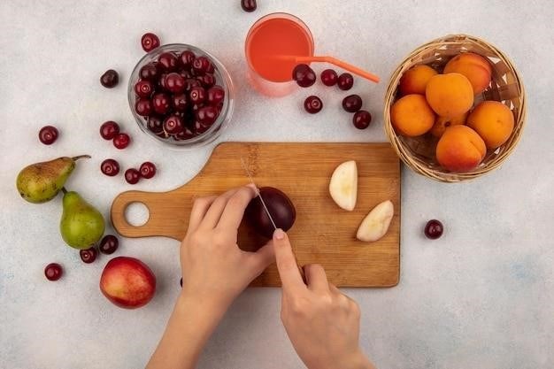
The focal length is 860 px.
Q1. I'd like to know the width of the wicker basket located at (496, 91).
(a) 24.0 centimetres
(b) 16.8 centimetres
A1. (b)

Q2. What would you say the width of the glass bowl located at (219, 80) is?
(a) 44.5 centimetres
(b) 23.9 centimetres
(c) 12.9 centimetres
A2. (c)

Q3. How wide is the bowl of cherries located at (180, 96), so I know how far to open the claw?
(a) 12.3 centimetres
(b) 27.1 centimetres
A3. (a)

